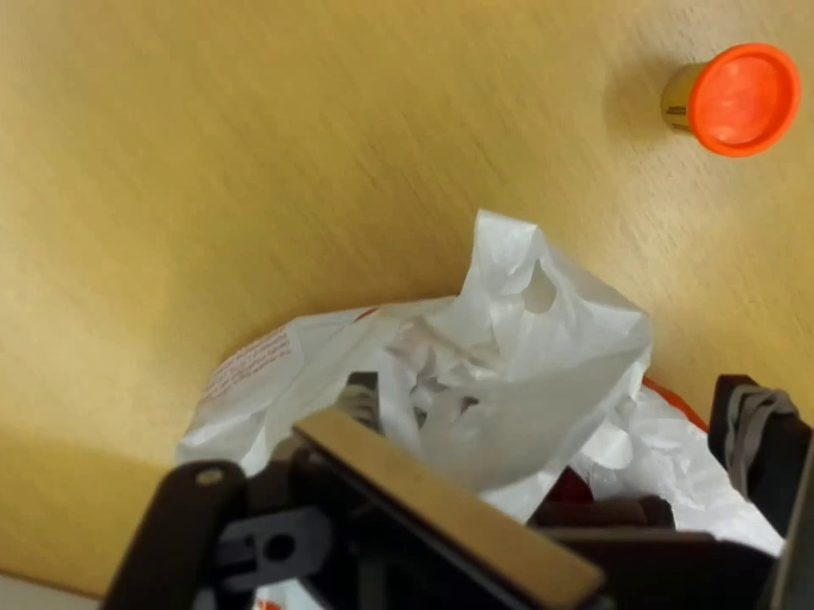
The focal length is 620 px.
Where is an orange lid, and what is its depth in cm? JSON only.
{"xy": [745, 91], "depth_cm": 29.6}
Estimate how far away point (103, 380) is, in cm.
38.4
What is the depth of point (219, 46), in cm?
32.3
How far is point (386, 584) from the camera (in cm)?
9.3
